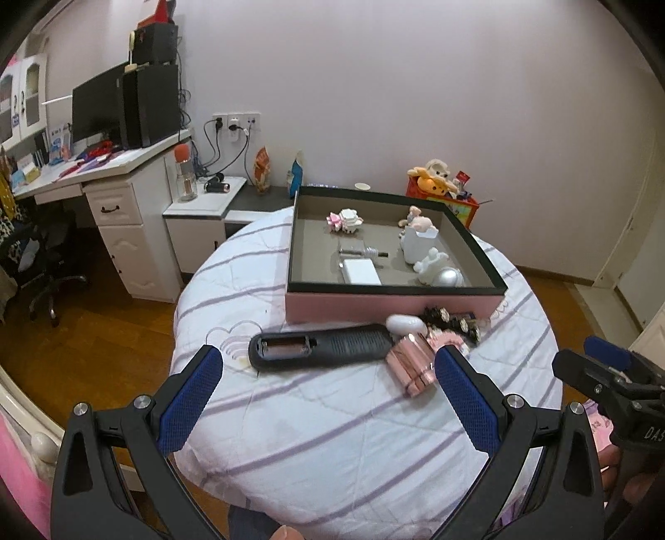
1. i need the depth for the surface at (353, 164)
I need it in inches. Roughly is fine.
Roughly 47 inches from the viewpoint.
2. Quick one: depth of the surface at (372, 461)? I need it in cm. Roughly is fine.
17 centimetres from the camera.
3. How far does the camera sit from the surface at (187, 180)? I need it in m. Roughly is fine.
Somewhere near 0.96 metres.
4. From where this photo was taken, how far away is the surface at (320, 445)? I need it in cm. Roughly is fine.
18 centimetres.
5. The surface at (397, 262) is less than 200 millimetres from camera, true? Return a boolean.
False
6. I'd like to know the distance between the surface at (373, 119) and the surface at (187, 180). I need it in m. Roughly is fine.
approx 0.89 metres
